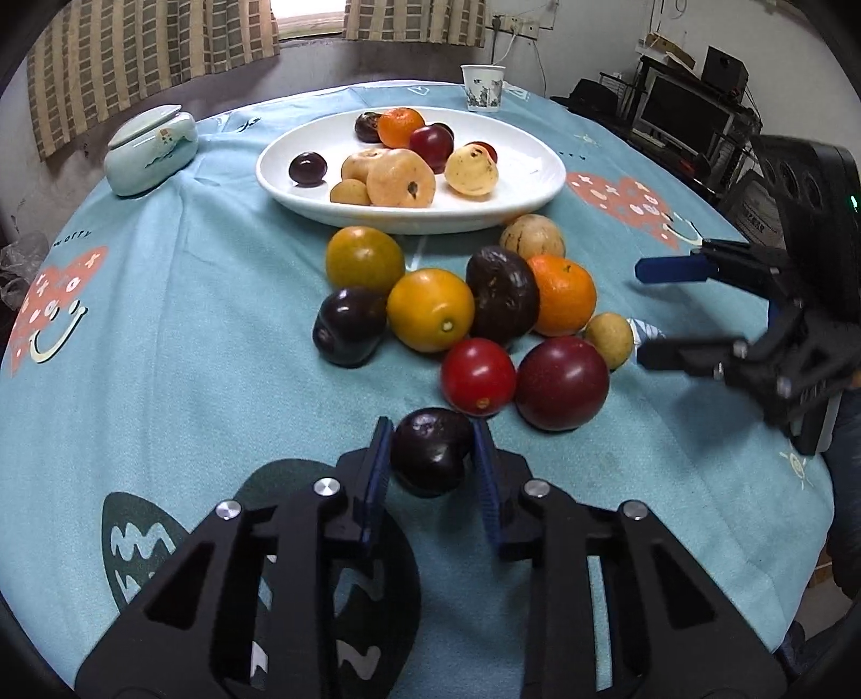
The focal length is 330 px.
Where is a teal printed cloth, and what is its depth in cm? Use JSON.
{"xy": [162, 367], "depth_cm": 12.6}
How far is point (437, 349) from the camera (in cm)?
13.2
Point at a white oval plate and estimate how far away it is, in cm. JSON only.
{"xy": [530, 168], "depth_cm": 26.5}
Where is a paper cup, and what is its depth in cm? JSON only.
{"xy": [482, 81], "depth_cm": 39.2}
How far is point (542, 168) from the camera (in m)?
0.25
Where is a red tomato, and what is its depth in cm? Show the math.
Pixel: (479, 377)
Endpoints: (441, 377), (516, 377)
Span in the image = 516 - 441 = 75 px
Physical span ≈ 2.9 cm
Depth = focal length × physical span / span in the image = 330 × 2.9 / 75 = 12.8 cm
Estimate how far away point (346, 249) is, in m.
0.14
